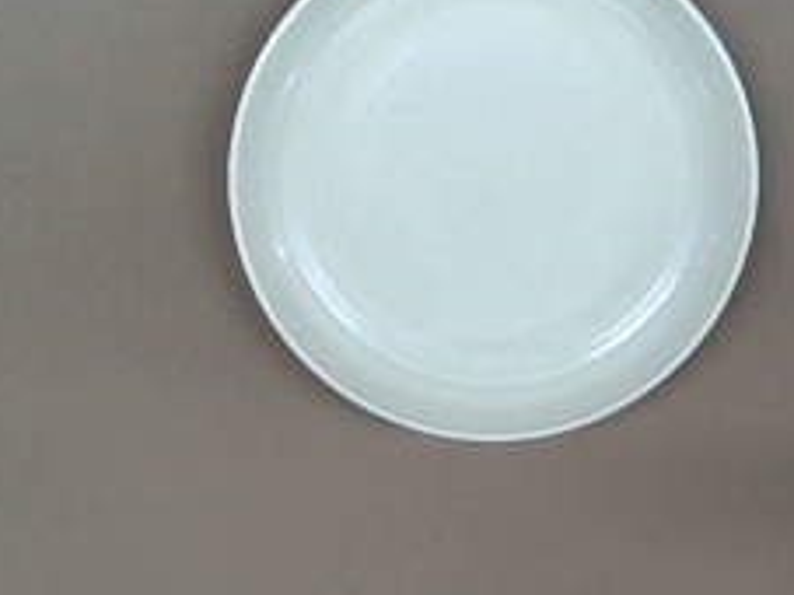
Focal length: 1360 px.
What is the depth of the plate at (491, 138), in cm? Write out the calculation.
Actual span ≈ 19.8 cm
Edge pixels: (229, 178), (757, 178)
Span in the image = 757 − 229 = 528 px
Depth = focal length × actual span ÷ span in the image = 1360 × 19.8 ÷ 528 = 51.0 cm
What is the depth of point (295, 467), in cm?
56.6
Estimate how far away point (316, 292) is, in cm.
53.2
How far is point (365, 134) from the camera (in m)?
0.520
